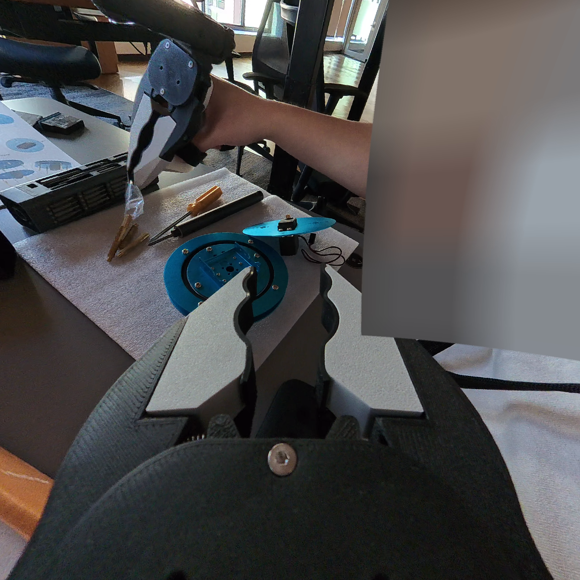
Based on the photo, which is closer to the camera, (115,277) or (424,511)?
(424,511)

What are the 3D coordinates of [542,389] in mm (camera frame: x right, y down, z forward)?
(199, 78, 192)

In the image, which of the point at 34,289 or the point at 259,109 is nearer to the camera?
the point at 34,289

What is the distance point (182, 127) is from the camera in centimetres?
25.3

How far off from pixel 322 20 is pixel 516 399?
2.515 feet

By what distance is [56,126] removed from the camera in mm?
404

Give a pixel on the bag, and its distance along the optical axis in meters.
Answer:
(134, 201), 0.287 meters

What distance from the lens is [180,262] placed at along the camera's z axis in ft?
0.787

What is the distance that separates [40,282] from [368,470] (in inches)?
12.54

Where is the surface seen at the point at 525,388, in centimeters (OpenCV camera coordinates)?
(19.1, 8.0, 19.7)

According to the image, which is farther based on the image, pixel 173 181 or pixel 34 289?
pixel 173 181

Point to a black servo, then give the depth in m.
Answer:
(288, 226), 0.288 m

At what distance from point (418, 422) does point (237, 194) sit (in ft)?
1.316

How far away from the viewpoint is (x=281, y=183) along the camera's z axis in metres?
0.818

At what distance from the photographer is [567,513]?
5.99 inches

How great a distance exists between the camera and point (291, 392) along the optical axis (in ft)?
0.662

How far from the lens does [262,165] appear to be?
6.690 feet

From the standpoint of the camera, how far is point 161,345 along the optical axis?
0.082 m

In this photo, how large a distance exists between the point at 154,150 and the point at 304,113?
7.08 inches

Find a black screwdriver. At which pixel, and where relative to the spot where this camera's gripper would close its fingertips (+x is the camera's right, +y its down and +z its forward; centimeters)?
[216,216], offset (-9.9, -8.5, 17.9)
